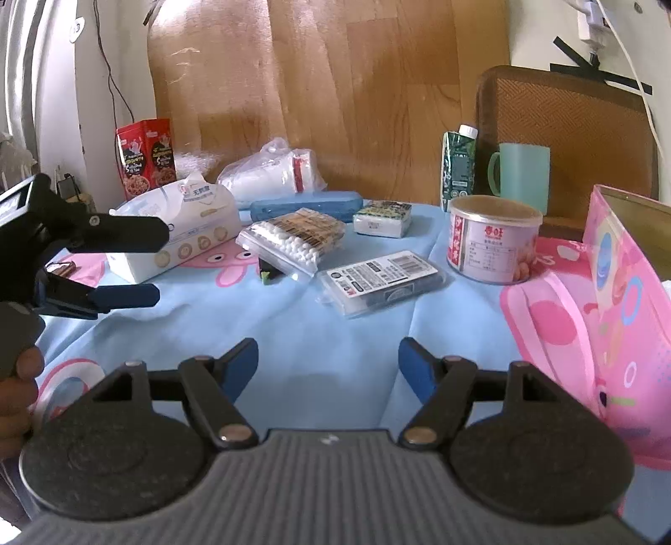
Query: Determine whether the point at column 402, row 224 is located at a distance greater than 15 cm from the camera. Reply YES or NO.
Result: YES
Query: Kindly provide the distance between the point at column 495, row 344 and the point at column 117, row 452. No need to be exact.
Result: 18 cm
Query: Report the depth value at the point at column 117, row 452. No need to be exact.
Result: 4 cm
